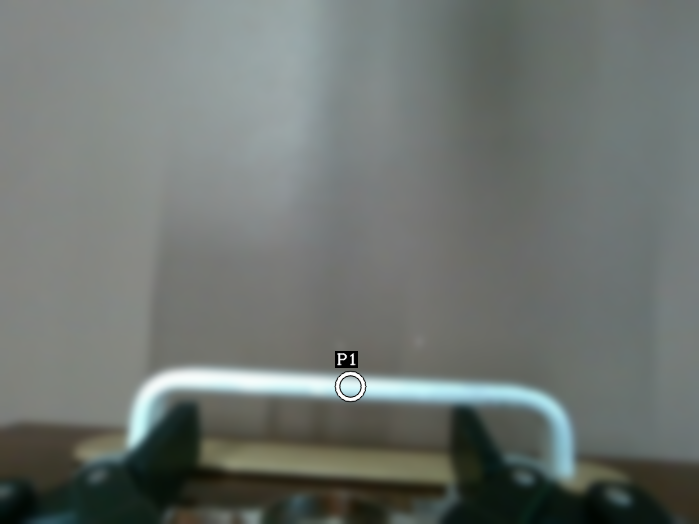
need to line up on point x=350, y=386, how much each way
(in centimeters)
0.9 centimetres right and 2.0 centimetres up
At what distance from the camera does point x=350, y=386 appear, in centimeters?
15.4 centimetres
